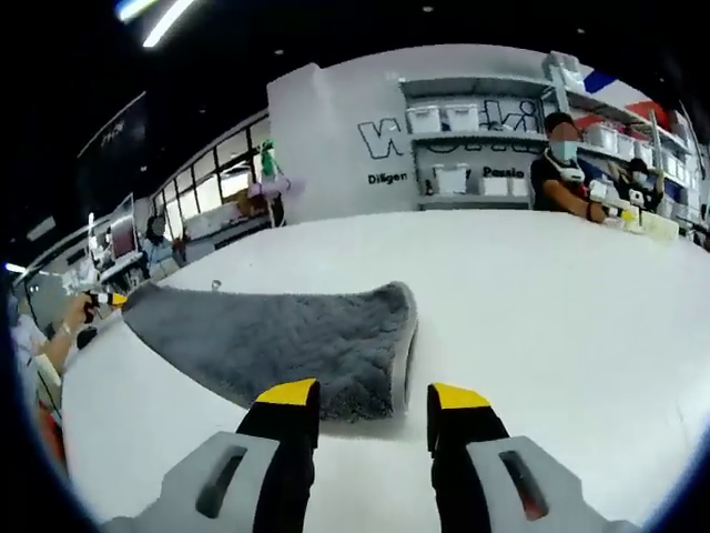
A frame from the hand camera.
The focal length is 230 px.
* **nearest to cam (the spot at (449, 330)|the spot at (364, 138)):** The spot at (449, 330).
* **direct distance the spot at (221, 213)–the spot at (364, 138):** 185 cm.
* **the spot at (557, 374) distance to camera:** 13 cm.
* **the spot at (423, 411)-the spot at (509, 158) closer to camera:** The spot at (423, 411).
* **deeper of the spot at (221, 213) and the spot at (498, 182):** The spot at (221, 213).
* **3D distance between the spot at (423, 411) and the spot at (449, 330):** 10 cm.
